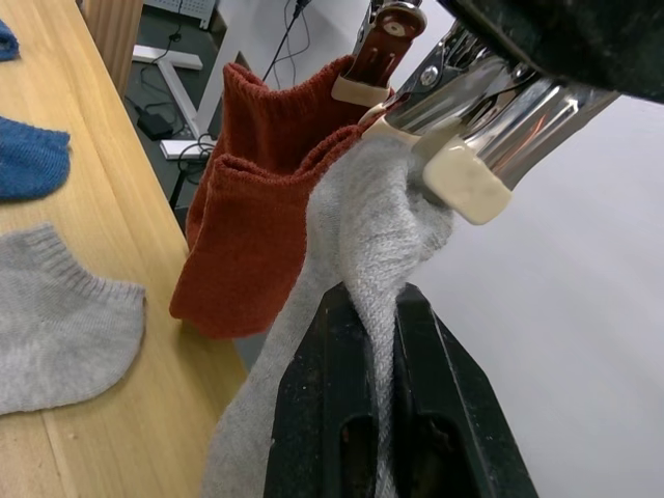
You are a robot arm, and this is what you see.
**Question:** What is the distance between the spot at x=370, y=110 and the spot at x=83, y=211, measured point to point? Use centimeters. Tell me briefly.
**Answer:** Somewhere around 22.0cm.

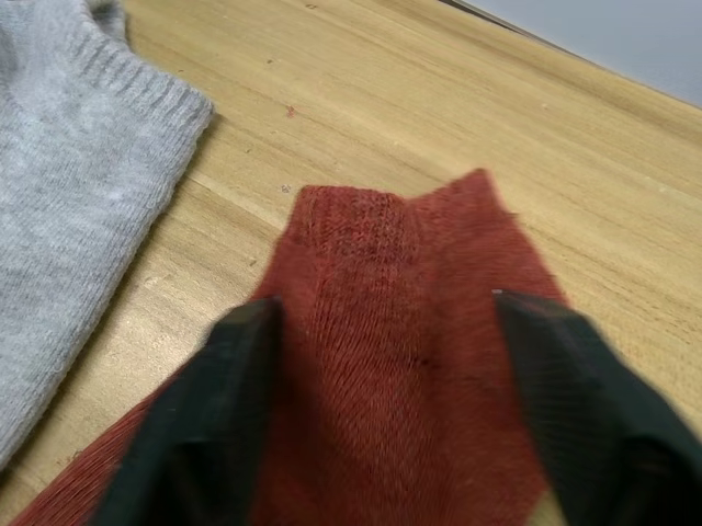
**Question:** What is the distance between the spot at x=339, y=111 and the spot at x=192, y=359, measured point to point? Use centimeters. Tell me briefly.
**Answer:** Somewhere around 10.9cm.

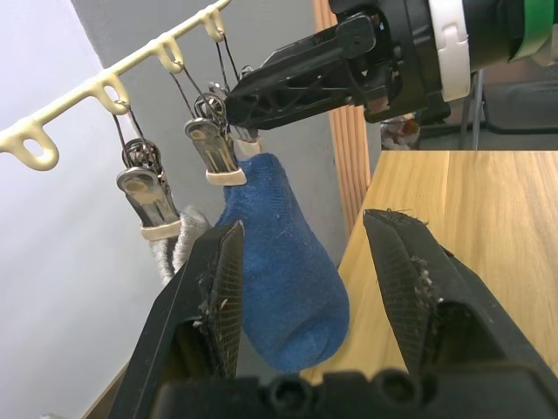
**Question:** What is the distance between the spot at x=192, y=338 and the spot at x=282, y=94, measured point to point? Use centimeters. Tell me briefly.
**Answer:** Somewhere around 11.8cm.

